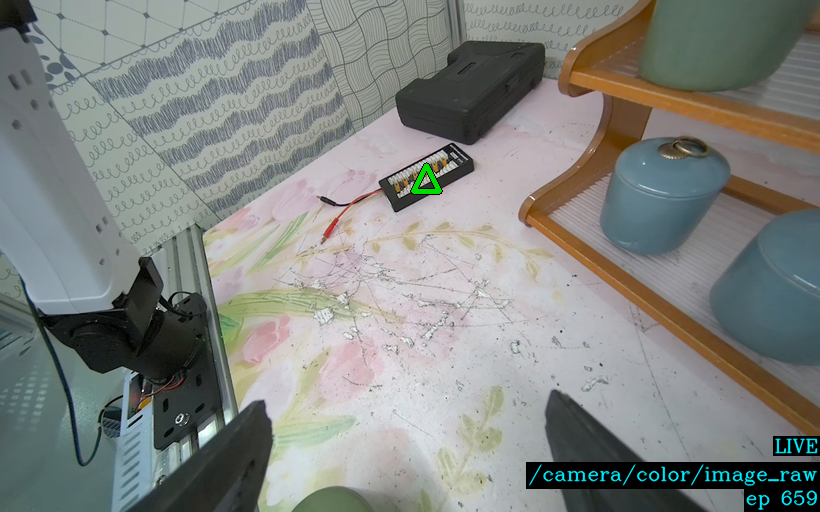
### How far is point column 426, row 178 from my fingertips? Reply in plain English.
Point column 426, row 178 lies roughly 0.387 metres from the fingertips.

